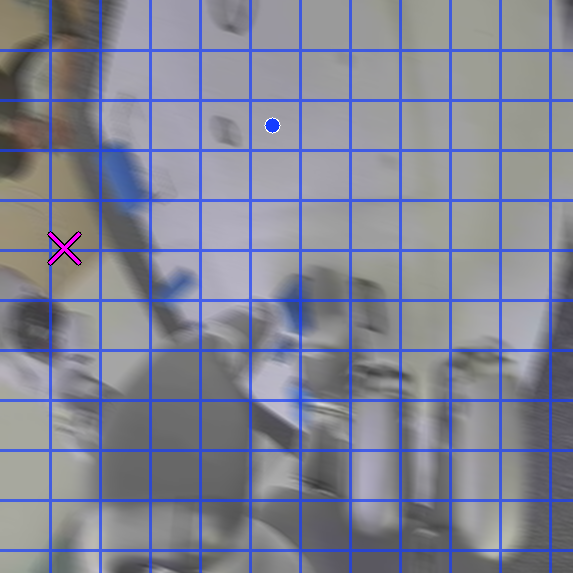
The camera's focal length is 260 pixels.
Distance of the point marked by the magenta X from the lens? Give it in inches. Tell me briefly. Somewhere near 39.3 inches.
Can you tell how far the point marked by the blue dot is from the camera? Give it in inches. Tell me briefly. It's 3.9 inches away.
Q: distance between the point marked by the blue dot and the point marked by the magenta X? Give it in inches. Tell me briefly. approx 56.4 inches
